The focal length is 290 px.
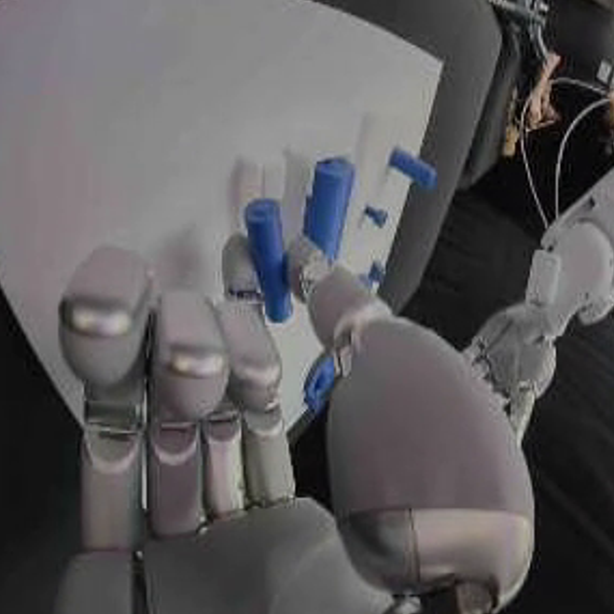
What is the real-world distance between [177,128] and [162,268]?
54 millimetres

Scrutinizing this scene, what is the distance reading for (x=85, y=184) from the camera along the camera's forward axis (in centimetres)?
8.6

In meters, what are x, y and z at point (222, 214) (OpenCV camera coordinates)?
(-0.045, -0.040, 0.149)

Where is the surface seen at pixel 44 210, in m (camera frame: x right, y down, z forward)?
(-0.093, -0.030, 0.076)

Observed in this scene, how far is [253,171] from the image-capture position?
0.15 metres

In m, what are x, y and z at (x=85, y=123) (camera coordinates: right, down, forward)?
(-0.077, -0.054, 0.077)

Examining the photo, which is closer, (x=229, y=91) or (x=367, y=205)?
(x=229, y=91)

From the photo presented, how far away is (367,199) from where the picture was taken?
0.27 m

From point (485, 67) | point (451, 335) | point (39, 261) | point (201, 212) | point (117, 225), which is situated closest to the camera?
point (39, 261)

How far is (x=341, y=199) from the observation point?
0.555 feet

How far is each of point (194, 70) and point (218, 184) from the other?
4.8cm

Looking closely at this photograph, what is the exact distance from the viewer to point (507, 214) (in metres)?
2.26

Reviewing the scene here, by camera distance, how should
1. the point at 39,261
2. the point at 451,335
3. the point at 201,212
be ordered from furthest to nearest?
the point at 451,335 > the point at 201,212 > the point at 39,261

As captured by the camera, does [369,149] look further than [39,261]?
Yes

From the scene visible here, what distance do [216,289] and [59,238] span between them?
94 millimetres

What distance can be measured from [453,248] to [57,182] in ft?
6.13

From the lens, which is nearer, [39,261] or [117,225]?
[39,261]

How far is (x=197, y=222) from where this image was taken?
0.454 ft

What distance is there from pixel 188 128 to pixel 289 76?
2.51 inches

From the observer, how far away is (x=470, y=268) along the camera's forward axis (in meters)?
1.56

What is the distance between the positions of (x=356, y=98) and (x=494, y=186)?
3000mm

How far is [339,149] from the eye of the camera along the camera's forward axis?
0.20 metres

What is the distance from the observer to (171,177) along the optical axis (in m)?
0.12
